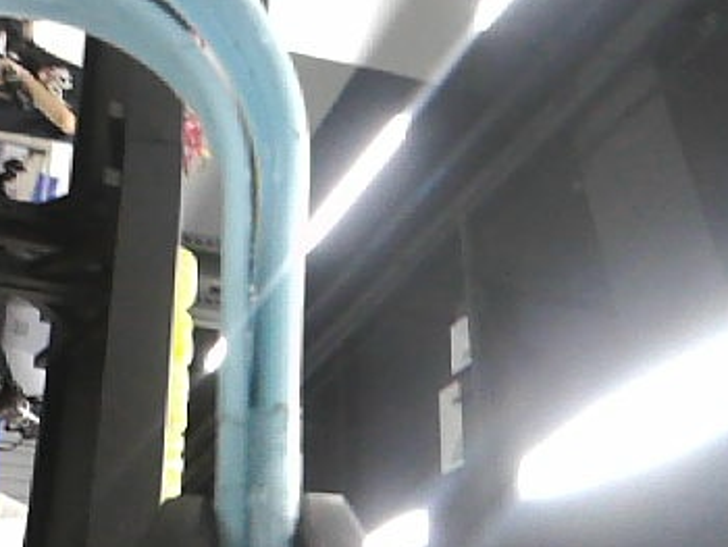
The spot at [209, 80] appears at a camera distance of 13 cm.
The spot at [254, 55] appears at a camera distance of 12 cm.
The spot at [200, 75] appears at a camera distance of 13 cm.
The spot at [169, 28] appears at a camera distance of 13 cm.
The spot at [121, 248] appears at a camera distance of 156 cm.
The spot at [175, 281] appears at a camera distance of 156 cm.
